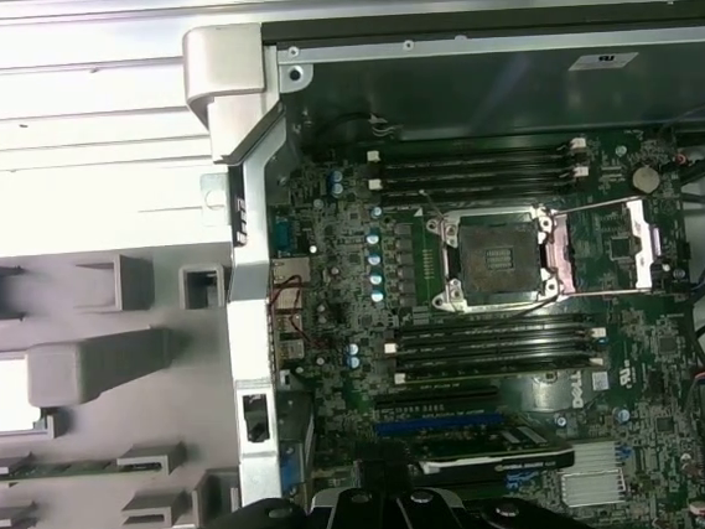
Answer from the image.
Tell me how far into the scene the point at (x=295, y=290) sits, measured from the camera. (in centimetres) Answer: approximately 32.9 cm
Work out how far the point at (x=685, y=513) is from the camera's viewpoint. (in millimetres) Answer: approximately 353 mm
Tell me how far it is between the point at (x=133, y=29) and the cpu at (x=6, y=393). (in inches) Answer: approximately 11.4 in
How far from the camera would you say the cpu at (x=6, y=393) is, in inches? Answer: approximately 13.6 in
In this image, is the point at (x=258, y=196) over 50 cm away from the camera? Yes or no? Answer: no
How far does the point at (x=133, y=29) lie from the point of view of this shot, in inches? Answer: approximately 15.2 in
